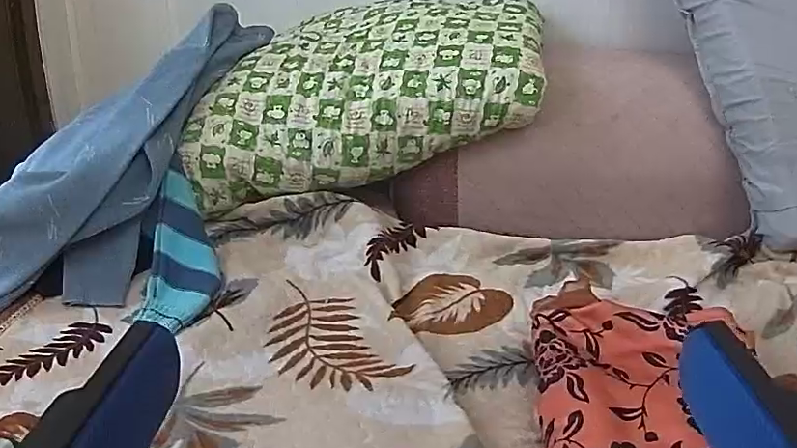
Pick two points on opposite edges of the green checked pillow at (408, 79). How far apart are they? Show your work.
True span ~ 52.3 cm
Opposite edges: (181, 142), (541, 44)
Apparent span = sqrt((541 - 181)**2 + (142 - 44)**2) = 373 px
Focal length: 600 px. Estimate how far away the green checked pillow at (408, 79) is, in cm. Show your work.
Depth = focal length * true span / apparent span = 600 * 52.3 / 373 = 84.1 cm
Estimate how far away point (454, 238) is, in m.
0.80
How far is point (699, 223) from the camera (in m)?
0.81
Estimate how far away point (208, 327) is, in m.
0.61
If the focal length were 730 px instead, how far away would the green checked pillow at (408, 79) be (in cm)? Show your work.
Depth = focal length * true span / apparent span = 730 * 52.3 / 373 = 102.4 cm
